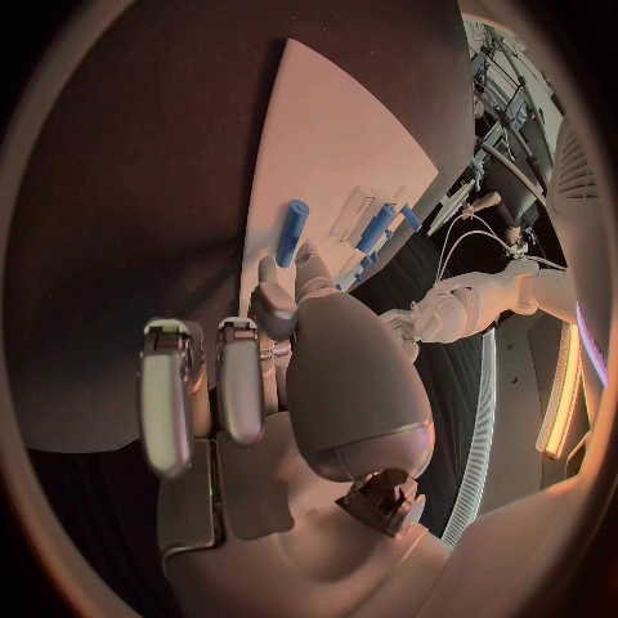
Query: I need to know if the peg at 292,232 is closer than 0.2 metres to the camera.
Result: Yes
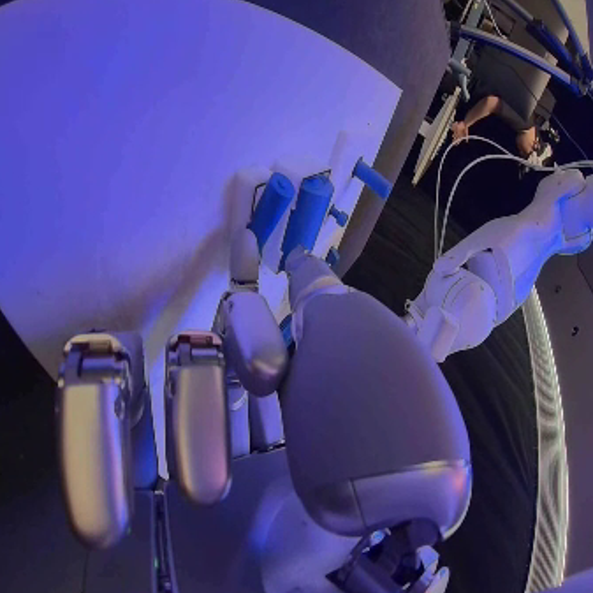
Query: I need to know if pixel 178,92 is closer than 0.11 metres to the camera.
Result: Yes
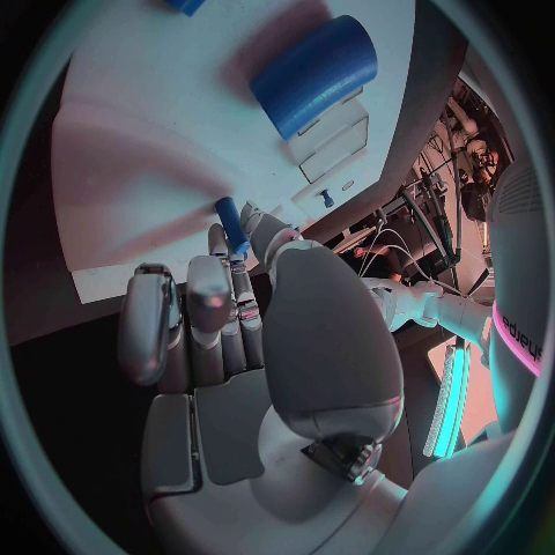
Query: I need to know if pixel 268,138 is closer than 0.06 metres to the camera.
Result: No
